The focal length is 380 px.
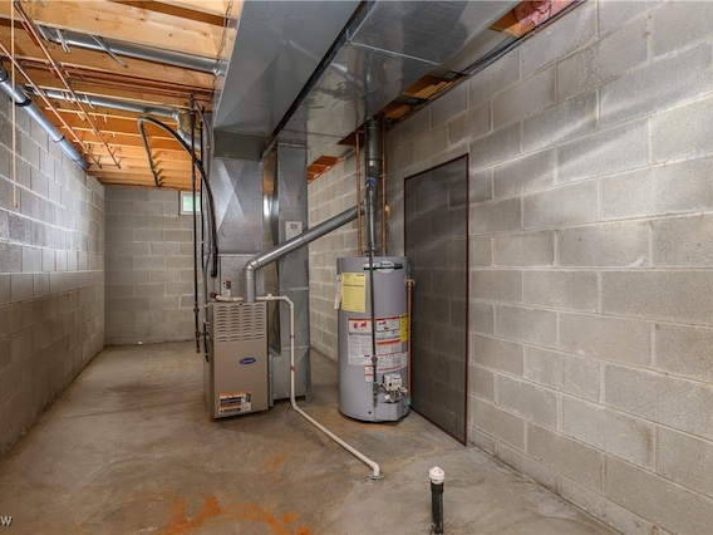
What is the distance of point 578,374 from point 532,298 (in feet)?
1.33

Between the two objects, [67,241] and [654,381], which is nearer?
[654,381]

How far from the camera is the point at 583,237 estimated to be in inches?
68.0

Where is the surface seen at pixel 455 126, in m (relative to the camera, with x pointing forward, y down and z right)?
(2.47, -0.91, 0.63)

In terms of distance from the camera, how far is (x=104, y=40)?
6.67 ft

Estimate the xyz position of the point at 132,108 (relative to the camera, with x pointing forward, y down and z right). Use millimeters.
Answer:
(2823, -1204, -1702)

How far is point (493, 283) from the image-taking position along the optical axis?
2.20 meters

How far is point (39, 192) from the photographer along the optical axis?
285cm

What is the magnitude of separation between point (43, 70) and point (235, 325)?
2.07 meters

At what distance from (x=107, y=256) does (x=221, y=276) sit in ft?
11.6

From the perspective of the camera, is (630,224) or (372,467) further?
(372,467)

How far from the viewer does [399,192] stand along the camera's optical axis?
3066mm

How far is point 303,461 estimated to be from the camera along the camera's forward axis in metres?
2.16

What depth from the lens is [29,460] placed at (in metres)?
2.16

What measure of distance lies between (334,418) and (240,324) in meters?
0.98

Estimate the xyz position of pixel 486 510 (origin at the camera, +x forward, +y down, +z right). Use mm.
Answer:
(1742, 1099, 585)

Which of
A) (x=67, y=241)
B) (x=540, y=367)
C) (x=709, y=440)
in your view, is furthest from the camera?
(x=67, y=241)

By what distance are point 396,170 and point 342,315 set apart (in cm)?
126

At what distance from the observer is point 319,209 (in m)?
4.90

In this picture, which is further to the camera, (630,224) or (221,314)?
(221,314)

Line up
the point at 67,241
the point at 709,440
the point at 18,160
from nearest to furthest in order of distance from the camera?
the point at 709,440
the point at 18,160
the point at 67,241

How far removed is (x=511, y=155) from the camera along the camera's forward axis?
6.81 feet

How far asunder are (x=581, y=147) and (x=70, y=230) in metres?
4.34
